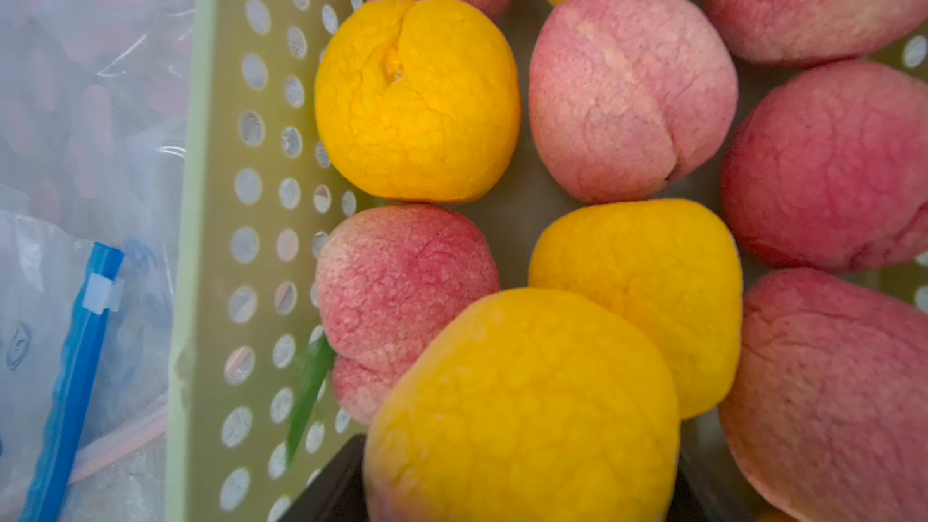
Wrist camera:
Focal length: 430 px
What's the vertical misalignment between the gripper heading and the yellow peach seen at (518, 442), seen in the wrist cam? 2.6 cm up.
